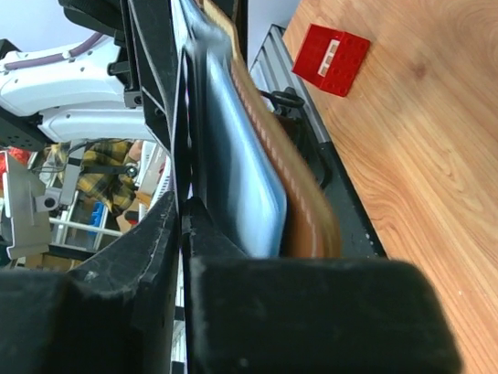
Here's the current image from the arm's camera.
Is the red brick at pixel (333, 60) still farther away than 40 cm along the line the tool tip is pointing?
No
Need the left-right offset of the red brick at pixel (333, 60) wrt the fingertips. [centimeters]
Right by 14.7 cm
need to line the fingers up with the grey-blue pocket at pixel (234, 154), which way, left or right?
Right
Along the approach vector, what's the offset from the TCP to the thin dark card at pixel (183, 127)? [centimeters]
2.0 cm
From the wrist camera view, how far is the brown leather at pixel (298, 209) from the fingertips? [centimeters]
6.9 cm
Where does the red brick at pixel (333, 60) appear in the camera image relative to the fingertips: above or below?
Above
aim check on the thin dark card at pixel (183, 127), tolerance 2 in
Yes
